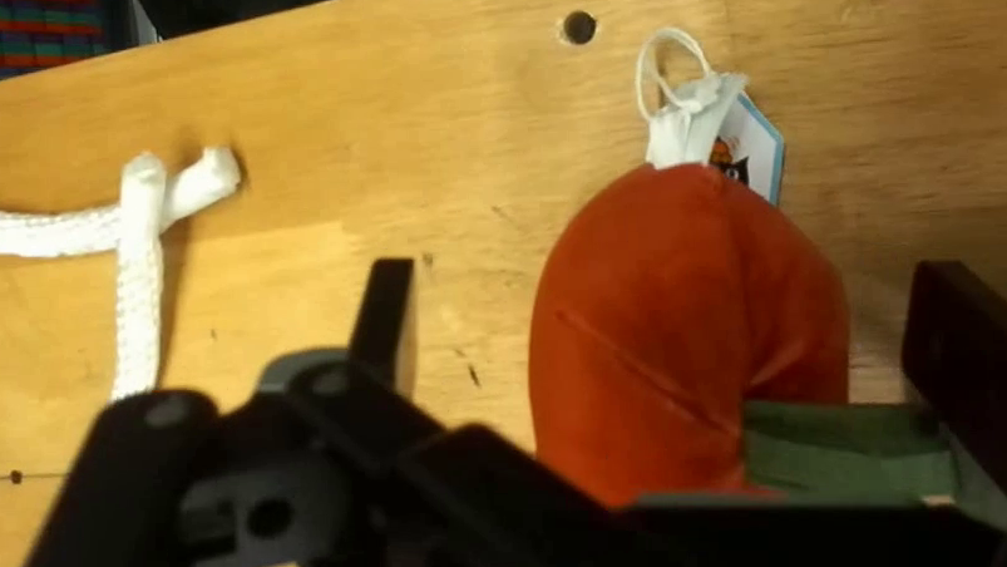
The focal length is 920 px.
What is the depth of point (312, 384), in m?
0.113
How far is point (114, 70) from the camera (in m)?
0.315
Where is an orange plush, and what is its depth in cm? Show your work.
Location: (677, 272)
Edges: (529, 335), (849, 335)
Size in pixels = 849 - 529 = 320 px
Physical size ≈ 6.5 cm
Depth = focal length × physical size / size in pixels = 920 × 6.5 / 320 = 18.7 cm
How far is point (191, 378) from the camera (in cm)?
31.7
